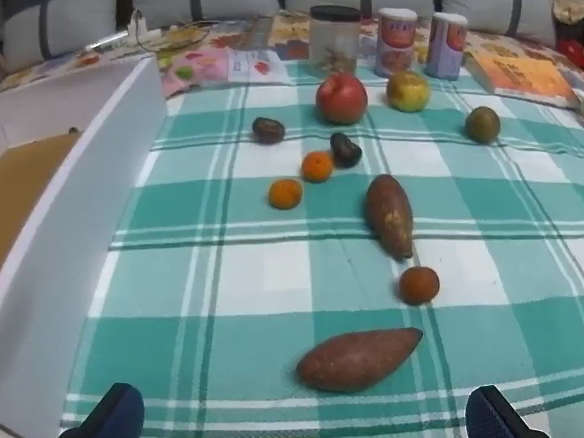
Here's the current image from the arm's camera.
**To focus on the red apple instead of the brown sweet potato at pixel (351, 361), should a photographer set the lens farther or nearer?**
farther

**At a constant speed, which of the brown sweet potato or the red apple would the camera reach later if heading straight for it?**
the red apple

